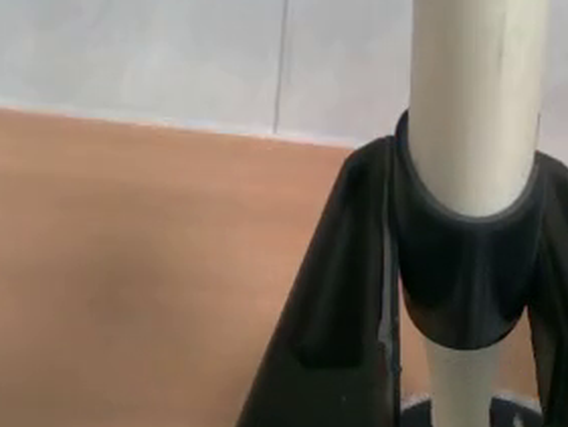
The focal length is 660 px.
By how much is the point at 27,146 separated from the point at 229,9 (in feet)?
0.788

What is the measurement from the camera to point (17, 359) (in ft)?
1.766

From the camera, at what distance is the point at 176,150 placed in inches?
28.31

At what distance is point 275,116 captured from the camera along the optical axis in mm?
766

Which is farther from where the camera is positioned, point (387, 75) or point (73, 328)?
point (387, 75)

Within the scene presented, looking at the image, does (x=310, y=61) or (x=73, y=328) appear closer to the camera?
(x=73, y=328)

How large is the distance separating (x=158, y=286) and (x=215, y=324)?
63mm

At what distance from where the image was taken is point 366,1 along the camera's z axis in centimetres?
65.2

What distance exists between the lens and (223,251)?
0.631 metres

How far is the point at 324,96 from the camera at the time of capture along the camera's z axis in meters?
0.741

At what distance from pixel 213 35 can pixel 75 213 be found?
0.729ft

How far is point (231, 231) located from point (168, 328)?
0.399ft

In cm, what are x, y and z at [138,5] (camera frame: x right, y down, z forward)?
(-13.9, -20.6, 67.7)

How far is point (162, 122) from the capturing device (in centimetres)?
78.0

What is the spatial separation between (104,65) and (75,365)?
1.099 feet

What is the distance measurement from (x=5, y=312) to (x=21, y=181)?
0.150m

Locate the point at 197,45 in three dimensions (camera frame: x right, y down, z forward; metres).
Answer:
(-0.086, -0.175, 0.705)

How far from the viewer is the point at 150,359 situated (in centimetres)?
54.6

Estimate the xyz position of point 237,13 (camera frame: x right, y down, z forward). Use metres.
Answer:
(-0.044, -0.201, 0.674)

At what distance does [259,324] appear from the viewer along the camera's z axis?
577 mm
